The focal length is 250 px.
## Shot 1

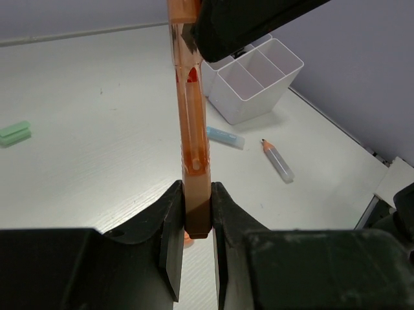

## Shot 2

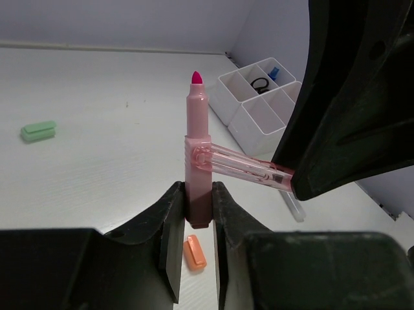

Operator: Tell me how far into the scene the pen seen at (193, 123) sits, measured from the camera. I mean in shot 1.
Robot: 0.11 m
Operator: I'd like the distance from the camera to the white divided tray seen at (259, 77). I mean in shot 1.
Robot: 0.55 m
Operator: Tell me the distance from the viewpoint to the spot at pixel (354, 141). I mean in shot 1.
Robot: 0.64 m
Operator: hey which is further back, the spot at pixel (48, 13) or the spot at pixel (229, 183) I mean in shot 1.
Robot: The spot at pixel (48, 13)
